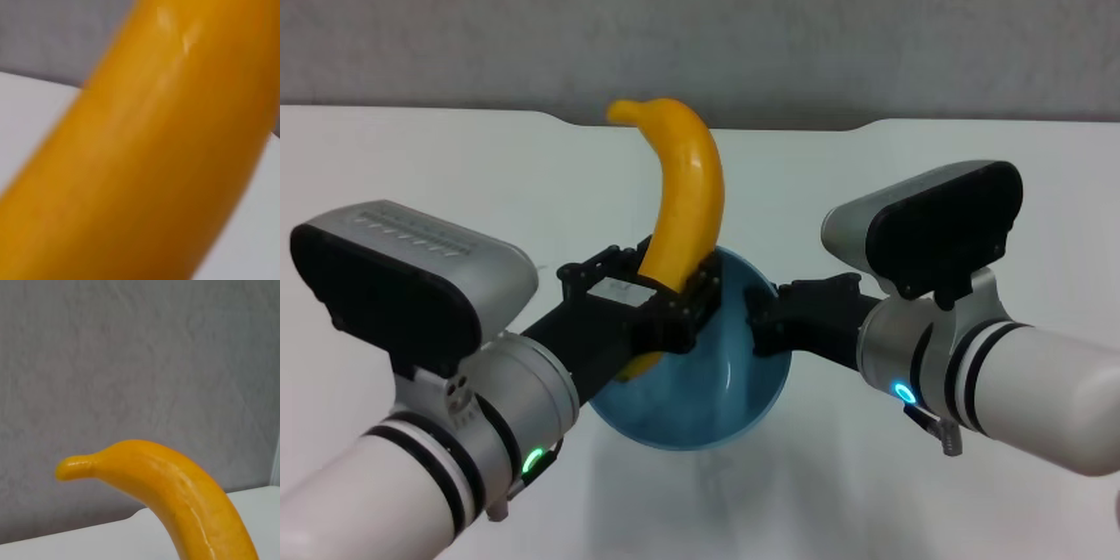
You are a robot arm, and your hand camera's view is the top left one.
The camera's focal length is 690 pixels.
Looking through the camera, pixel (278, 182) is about 0.545 meters away.
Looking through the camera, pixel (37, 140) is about 0.670 meters away.
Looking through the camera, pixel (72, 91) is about 0.757 meters away.
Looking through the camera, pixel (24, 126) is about 0.699 meters away.
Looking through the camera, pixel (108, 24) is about 0.693 meters away.
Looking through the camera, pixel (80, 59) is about 0.745 meters away.
